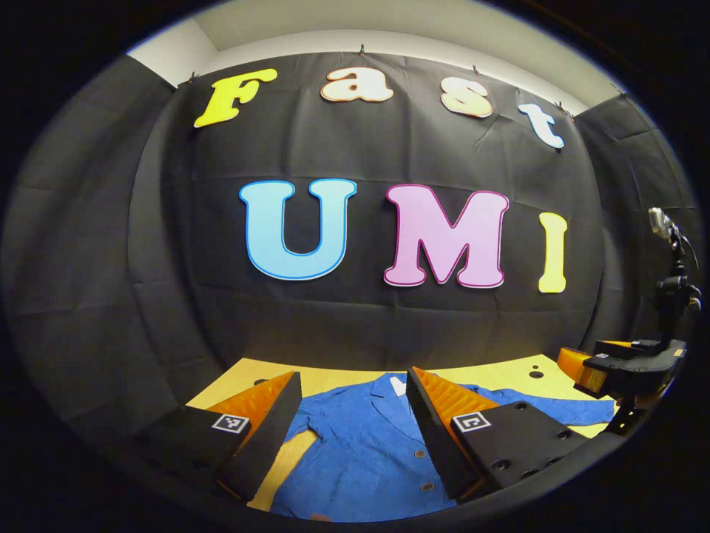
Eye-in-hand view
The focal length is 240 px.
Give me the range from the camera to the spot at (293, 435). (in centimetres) I'd say 36.7 cm.
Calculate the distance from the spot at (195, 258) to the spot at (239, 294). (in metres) Approximately 0.203 m.
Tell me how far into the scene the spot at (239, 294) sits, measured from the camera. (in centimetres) 65.8 cm from the camera.
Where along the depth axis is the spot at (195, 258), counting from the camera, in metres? The depth is 0.634 m.
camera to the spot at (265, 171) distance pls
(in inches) Its depth is about 24.0 in.
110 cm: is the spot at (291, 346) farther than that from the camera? No.
